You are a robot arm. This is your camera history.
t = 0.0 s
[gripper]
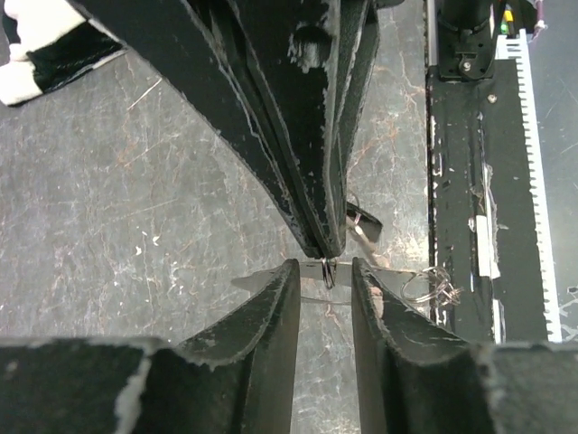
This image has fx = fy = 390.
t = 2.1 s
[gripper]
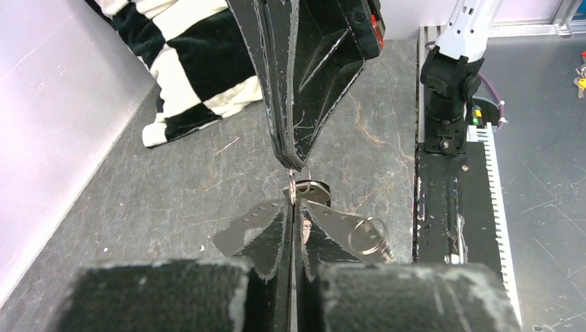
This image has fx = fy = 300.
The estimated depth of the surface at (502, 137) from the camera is 0.535 metres.
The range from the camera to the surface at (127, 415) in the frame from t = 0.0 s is 0.032 metres.
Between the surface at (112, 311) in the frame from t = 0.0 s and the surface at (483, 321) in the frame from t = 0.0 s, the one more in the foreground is the surface at (483, 321) in the frame from t = 0.0 s.
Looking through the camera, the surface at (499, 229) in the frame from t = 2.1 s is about 0.446 metres away.
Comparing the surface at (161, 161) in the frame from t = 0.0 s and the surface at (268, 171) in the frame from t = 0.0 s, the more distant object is the surface at (161, 161) in the frame from t = 0.0 s.
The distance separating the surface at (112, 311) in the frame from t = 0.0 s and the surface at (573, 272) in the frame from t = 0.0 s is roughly 0.522 metres.
